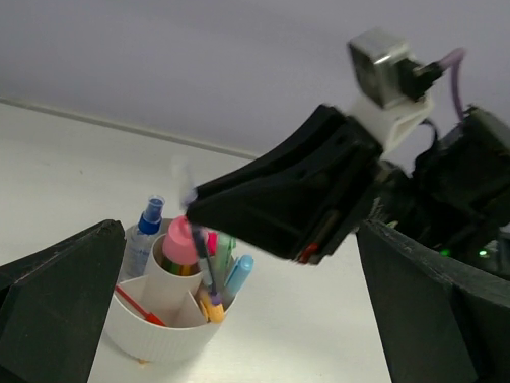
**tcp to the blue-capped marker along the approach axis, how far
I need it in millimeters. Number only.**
104

